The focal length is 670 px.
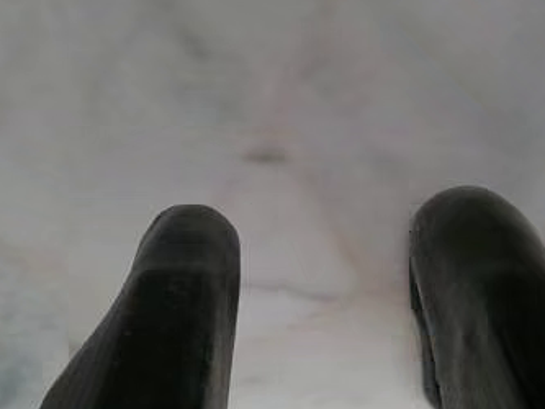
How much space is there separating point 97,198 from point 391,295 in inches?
11.87

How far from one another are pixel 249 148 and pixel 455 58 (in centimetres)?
21.2

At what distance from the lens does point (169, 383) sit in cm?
6.0

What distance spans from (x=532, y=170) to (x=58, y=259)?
0.47m

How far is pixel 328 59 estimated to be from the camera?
2.073ft

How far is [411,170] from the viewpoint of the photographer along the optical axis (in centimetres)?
62.7

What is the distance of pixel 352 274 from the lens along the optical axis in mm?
636

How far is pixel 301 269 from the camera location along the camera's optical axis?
64.1 cm

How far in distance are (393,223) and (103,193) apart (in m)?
0.28

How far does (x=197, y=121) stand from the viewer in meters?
0.65

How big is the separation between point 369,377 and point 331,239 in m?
0.14

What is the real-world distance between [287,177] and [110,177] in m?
0.17

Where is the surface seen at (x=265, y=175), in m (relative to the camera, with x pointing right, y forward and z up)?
(-0.006, 0.641, 0.027)

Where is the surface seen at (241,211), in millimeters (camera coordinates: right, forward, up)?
(-29, 645, -7)

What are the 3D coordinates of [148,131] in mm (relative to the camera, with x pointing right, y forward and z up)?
(-120, 652, 71)

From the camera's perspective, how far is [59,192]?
0.66 m

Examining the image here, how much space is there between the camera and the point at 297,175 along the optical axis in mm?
638

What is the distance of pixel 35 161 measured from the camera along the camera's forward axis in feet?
2.19
